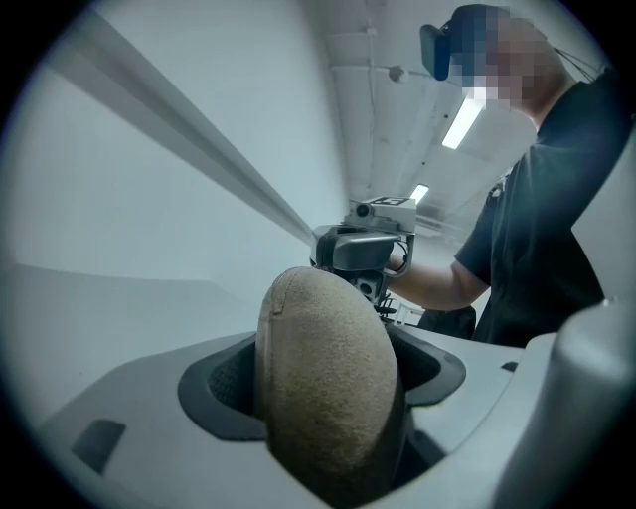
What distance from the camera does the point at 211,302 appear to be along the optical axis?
57.2cm

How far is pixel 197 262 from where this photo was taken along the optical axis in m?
0.713

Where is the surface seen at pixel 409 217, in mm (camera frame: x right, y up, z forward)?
(106, 44, 167)

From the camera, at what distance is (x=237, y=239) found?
0.975 m

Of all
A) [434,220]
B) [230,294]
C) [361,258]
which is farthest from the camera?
[434,220]

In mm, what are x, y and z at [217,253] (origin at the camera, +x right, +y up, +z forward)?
(-675, 2, 838)

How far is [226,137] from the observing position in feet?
1.706

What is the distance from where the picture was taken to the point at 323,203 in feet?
6.912

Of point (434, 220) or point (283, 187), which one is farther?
point (434, 220)

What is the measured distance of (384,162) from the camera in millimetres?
2516

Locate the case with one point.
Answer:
(329, 388)

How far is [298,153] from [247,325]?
1.298 meters

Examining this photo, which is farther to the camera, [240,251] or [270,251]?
[270,251]

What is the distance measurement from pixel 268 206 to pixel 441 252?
523.9cm

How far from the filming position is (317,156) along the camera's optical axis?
1474 mm

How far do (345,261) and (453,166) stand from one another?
343.8cm

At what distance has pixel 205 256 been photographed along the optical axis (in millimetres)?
759

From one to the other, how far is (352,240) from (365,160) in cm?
294.9
